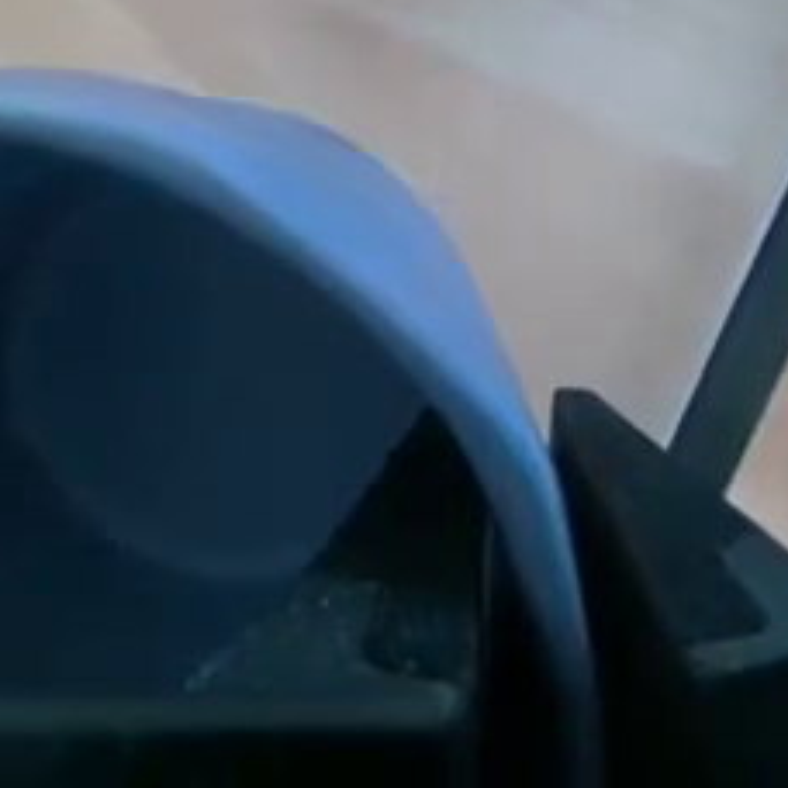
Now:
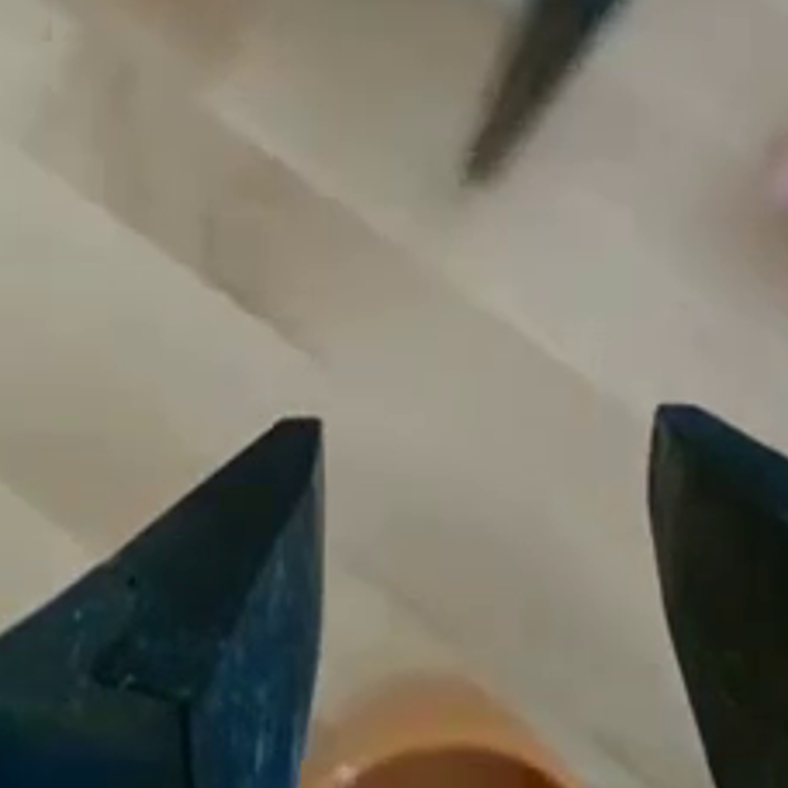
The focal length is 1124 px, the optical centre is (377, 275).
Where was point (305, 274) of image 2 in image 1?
hidden
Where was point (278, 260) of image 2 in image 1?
hidden
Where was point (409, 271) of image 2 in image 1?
hidden
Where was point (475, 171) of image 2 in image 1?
hidden
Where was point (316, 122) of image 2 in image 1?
hidden
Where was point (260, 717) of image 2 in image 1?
on the gripper
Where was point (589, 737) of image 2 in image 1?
out of view
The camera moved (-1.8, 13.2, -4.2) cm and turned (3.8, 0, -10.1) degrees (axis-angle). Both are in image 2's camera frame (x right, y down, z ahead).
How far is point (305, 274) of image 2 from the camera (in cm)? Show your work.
Same point in image 1: hidden, so can't triangulate
Depth ≈ 38.2 cm
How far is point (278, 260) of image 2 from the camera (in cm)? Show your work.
Same point in image 1: hidden, so can't triangulate
Depth ≈ 38.2 cm
